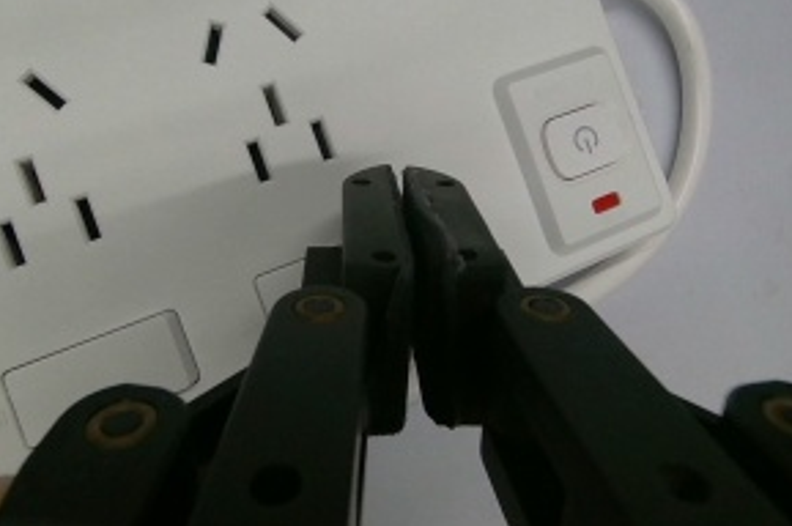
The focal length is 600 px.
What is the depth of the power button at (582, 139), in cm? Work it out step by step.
Real size ≈ 1.2 cm
Opposite edges: (572, 113), (595, 169)
Size in pixels = √((595 − 572)² + (169 − 113)²) = 61 px
Depth = focal length × real size ÷ size in pixels = 600 × 1.2 ÷ 61 = 11.8 cm
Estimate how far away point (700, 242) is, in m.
0.159
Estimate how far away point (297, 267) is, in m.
0.108
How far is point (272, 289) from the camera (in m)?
0.106
